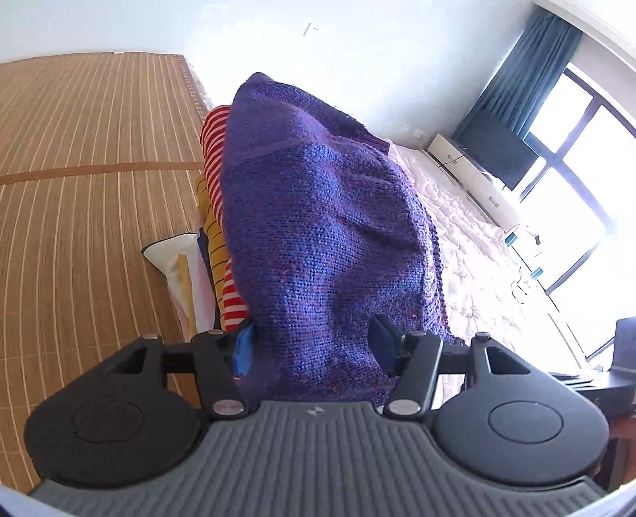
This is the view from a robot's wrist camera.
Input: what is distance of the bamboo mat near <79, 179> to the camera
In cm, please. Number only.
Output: 39.7
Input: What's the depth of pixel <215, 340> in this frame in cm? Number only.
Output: 9.8
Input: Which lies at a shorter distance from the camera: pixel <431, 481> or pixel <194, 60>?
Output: pixel <431, 481>
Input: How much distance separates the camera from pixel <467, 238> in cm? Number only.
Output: 165.1
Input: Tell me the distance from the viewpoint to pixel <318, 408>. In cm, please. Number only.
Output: 6.4
